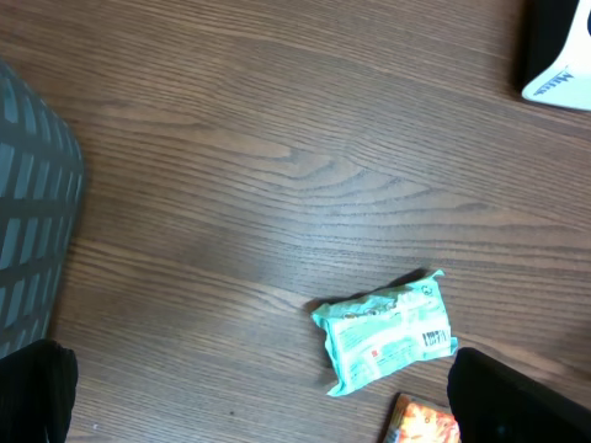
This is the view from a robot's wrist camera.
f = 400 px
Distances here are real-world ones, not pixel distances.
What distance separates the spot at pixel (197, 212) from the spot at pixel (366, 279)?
6 inches
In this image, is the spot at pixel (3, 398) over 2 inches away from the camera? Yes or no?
yes
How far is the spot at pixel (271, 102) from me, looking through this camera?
14 inches
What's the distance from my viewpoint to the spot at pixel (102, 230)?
13 inches
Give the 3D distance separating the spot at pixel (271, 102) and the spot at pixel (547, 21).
10 inches
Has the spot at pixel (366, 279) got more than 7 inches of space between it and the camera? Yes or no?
yes
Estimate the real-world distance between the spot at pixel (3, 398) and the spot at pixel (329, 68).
14 inches
